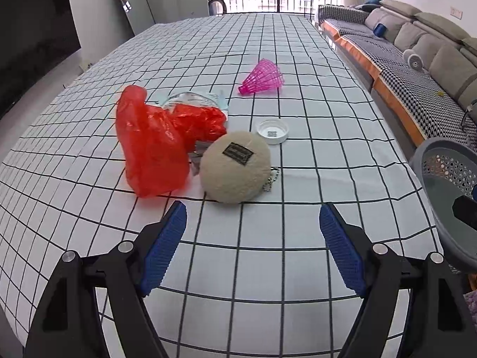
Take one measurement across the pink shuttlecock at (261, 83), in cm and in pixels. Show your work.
Real span ≈ 6.4 cm
Edge pixels: (252, 95), (277, 65)
Span in the image = √((277 − 252)² + (95 − 65)²) = 39 px
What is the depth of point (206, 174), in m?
0.191
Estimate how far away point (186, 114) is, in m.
0.222
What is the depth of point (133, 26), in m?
1.629
